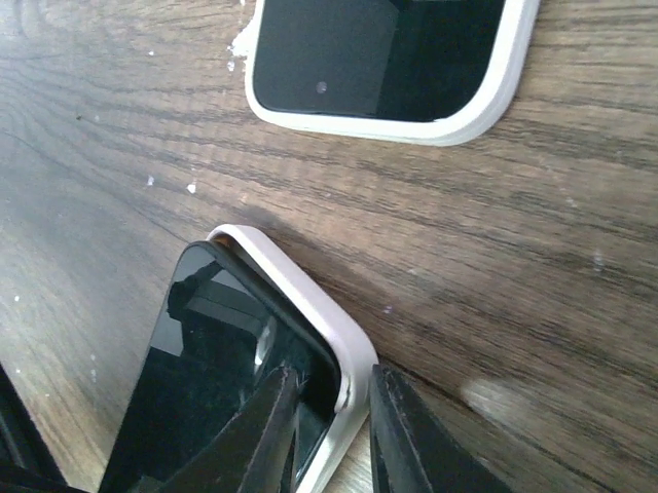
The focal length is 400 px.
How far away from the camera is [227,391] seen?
112 mm

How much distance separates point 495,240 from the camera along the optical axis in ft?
0.285

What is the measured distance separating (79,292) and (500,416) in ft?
0.754

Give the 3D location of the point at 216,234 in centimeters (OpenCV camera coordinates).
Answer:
(-3.5, -0.4, 12.6)

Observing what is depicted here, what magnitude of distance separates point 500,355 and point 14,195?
1.182 feet

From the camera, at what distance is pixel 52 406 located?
0.843ft

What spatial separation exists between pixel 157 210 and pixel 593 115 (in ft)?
0.522

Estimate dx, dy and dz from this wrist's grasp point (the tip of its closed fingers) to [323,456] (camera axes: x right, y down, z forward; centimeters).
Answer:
(-0.2, 1.6, 0.1)

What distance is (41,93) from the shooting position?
26.8 centimetres

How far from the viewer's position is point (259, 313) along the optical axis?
0.345ft

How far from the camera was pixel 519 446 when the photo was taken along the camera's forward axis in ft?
0.275

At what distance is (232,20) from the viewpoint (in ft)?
0.467

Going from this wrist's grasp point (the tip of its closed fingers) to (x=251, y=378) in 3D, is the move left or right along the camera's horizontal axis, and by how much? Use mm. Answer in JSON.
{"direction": "left", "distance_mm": 22}

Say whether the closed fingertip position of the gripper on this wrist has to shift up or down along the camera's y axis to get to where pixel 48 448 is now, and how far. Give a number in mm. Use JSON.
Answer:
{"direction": "down", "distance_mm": 99}

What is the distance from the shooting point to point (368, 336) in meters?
0.107

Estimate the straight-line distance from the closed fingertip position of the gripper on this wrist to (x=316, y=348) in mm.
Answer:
11

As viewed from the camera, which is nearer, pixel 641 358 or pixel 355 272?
pixel 641 358

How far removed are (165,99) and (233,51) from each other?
4.7 centimetres

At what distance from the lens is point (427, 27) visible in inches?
3.28

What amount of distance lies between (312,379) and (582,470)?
0.057 m

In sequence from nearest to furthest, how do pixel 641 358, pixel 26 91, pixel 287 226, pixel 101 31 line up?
pixel 641 358
pixel 287 226
pixel 101 31
pixel 26 91

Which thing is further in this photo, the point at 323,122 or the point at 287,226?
the point at 287,226

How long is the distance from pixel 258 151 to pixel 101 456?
0.625 feet

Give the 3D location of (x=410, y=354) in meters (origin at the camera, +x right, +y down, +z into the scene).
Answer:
(0.021, 0.027, 0.099)

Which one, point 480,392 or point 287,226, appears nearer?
point 480,392

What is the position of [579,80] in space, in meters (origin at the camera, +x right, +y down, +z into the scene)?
(0.049, -0.032, 0.077)

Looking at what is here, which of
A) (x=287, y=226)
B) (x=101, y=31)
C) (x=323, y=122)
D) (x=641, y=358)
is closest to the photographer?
(x=641, y=358)
